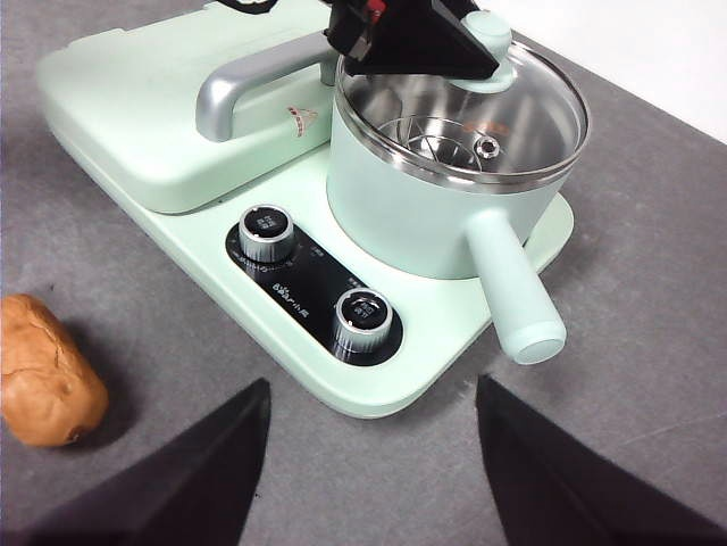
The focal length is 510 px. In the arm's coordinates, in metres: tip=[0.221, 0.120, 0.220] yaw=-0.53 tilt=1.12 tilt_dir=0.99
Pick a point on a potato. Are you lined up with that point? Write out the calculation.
Potato: at (53, 395)
Going straight down, the gripper lands: below the picture
Error right in the picture ~ -0.149 m
Error up in the picture ~ 0.072 m
Picture right, in the arm's axes = (cos(yaw), sin(yaw)) = (cos(-0.53), sin(-0.53)) = (0.863, -0.506)
Picture up, in the arm's axes = (-sin(yaw), cos(yaw)) = (0.506, 0.863)
Move = error right * picture right + error up * picture up = -0.149 * (0.863, -0.506) + 0.072 * (0.506, 0.863) = (-0.092, 0.138) m
New position = tip + move = (0.221, 0.120) + (-0.092, 0.138) = (0.129, 0.258) m
Length of the move = sqrt((-0.092)**2 + 0.138**2) = 0.166 m
Lined up (within 0.02 m)? 0.166 >= 0.02, so no
